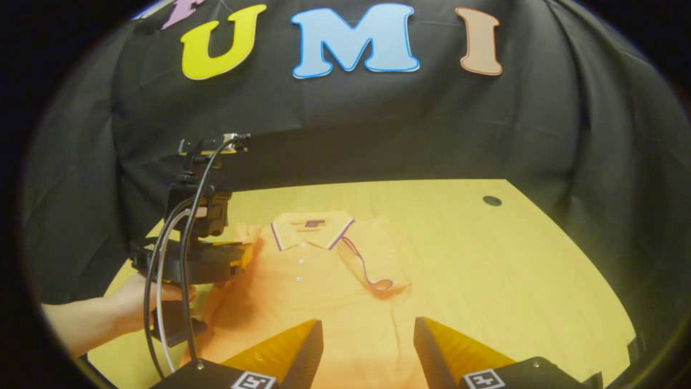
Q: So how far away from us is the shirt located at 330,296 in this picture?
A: about 11.8 inches
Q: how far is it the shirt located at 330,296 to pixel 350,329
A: about 2.6 inches
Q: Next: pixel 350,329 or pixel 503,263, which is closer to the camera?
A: pixel 350,329
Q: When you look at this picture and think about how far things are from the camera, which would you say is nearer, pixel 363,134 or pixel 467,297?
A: pixel 467,297
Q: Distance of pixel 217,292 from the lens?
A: about 12.0 inches
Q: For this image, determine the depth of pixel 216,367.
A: about 2.3 inches
